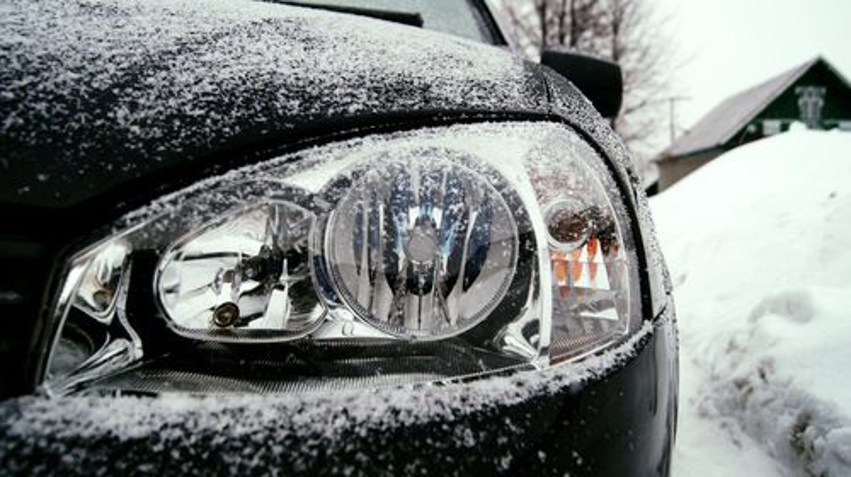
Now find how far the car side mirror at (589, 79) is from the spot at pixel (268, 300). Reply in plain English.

1049 mm

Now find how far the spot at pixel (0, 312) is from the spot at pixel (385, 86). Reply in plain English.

566 mm

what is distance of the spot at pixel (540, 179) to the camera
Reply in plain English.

1150 mm or so.

